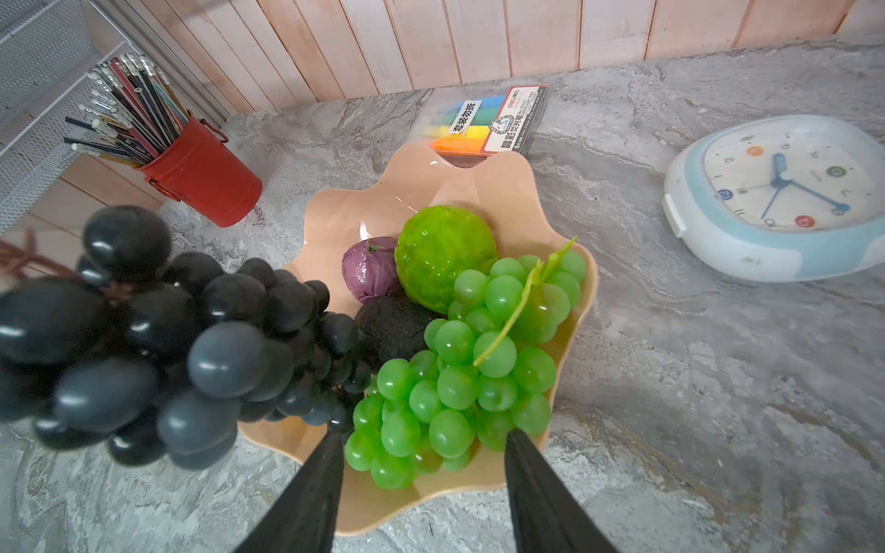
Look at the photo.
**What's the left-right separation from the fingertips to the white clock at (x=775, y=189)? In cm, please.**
Right by 20.9 centimetres.

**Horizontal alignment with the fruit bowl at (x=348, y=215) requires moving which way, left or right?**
Left.

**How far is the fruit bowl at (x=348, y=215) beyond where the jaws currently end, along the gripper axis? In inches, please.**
8.7 inches.

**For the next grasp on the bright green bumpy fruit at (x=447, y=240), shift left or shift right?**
Right.

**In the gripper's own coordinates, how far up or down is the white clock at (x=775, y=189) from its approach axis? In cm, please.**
Up by 4.6 centimetres.

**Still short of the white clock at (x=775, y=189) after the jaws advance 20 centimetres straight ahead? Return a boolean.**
False

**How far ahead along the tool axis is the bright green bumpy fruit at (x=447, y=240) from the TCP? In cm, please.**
12.2 centimetres.

